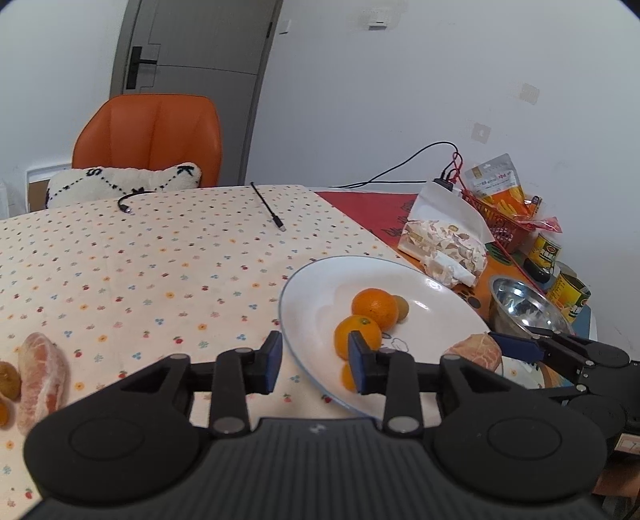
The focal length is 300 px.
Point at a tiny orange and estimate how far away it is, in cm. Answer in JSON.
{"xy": [374, 304], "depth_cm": 25.3}
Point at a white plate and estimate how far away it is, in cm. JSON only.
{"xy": [316, 297], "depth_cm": 27.8}
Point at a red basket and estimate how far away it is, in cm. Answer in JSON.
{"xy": [505, 230], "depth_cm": 61.8}
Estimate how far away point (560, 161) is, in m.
0.549
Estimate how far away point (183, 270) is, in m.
0.293
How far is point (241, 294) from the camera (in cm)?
28.8
